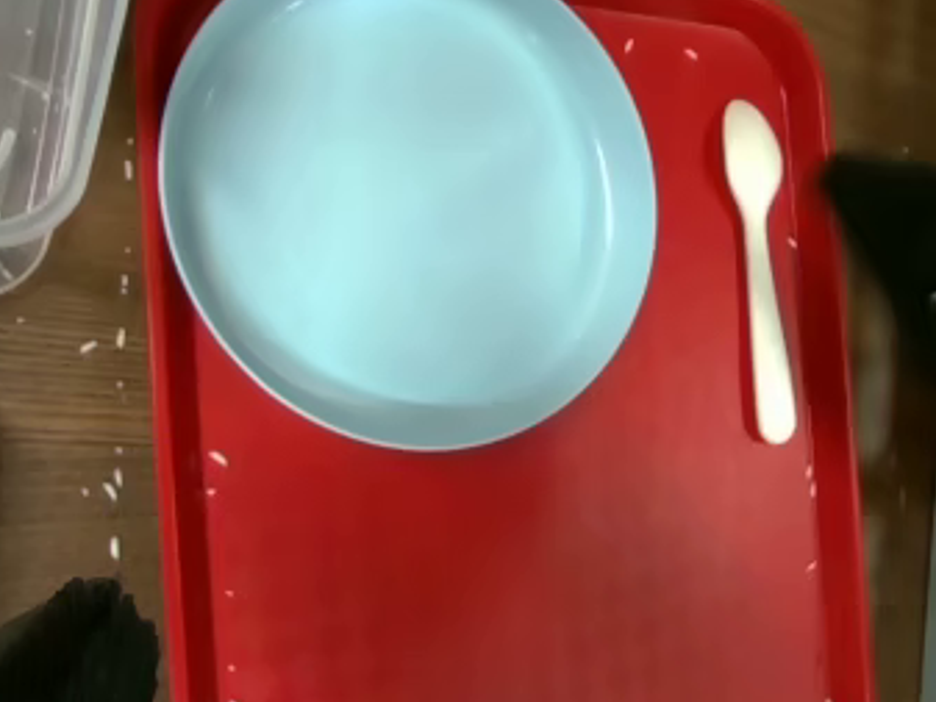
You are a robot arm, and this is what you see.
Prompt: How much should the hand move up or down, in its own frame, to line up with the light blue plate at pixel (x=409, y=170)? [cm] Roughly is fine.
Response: down 3 centimetres

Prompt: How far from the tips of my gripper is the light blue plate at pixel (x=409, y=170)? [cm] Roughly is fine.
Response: 26 centimetres

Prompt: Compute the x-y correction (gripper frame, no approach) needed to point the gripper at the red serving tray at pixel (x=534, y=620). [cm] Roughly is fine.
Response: left 2 centimetres, down 19 centimetres

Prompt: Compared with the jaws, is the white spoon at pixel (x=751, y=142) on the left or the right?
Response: right

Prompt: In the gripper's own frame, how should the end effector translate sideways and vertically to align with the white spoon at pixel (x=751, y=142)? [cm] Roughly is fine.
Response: right 8 centimetres, down 4 centimetres

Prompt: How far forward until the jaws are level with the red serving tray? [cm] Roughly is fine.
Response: 19 centimetres

